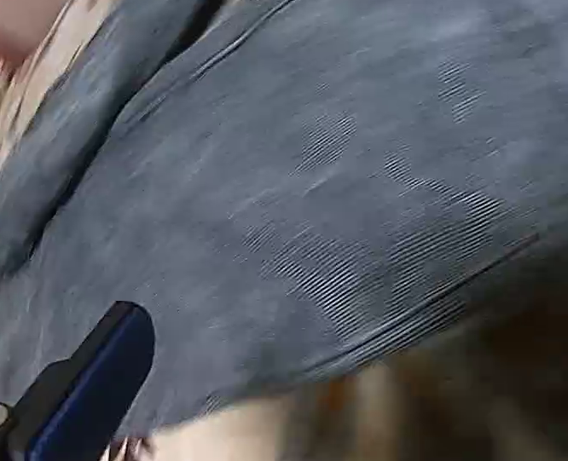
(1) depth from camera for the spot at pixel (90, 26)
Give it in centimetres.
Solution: Its depth is about 48.3 cm.
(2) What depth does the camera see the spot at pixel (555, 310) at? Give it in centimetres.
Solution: Somewhere near 12.5 cm.
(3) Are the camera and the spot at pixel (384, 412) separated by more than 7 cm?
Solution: yes
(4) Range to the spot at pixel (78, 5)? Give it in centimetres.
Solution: It's about 55.9 cm away.
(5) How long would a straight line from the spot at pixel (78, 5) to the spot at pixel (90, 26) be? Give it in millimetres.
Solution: Close to 110 mm.
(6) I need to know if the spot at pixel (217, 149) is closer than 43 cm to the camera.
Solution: yes
